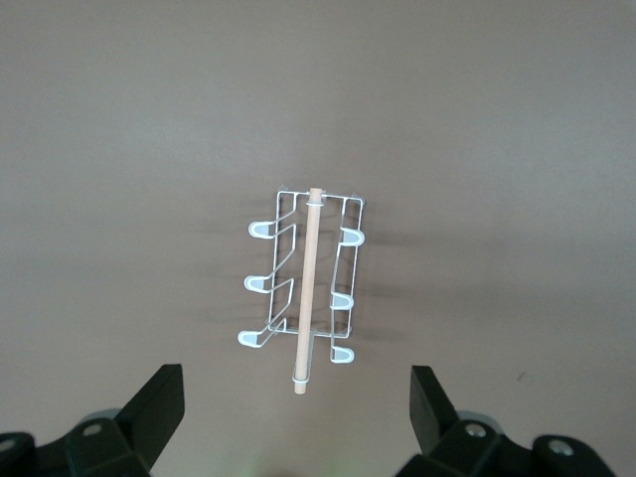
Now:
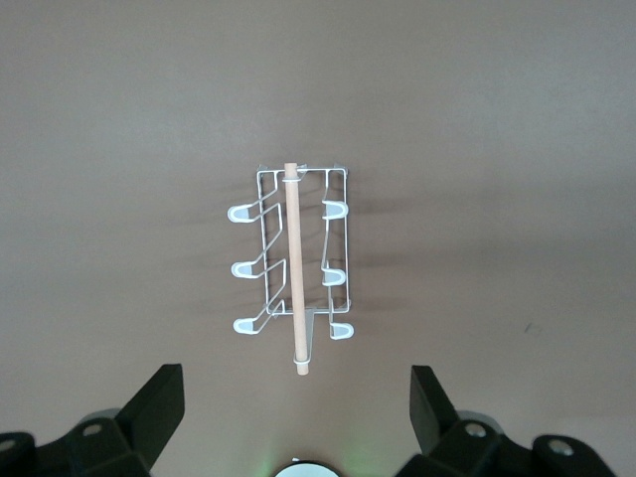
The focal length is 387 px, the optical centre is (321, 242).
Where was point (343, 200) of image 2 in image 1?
[358, 229]
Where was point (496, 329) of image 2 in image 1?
[490, 373]
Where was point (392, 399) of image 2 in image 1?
[379, 432]
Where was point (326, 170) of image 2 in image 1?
[344, 198]
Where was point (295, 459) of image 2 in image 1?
out of view
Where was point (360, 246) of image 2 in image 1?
[367, 275]
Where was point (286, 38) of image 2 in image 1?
[323, 71]
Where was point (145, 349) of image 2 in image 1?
[143, 349]
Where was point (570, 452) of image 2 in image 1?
on the gripper
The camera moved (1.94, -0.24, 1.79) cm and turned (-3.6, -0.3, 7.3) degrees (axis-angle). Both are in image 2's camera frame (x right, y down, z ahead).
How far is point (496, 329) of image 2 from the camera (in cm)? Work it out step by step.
In image 1: (490, 373)
Lens distortion: small
With the camera's turn undone = (490, 373) rotated by (3.6, 0.3, -7.3) degrees = (503, 325)
Disparity in x = 503 − 496 = 7 px, too small to triangulate
Estimated depth ≈ 63.5 cm
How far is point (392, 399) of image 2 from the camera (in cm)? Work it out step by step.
In image 1: (379, 432)
Lens distortion: small
With the camera's turn undone = (379, 432) rotated by (3.6, 0.3, -7.3) degrees = (401, 394)
Disparity in x = 401 − 392 = 9 px, too small to triangulate
Estimated depth ≈ 66.7 cm
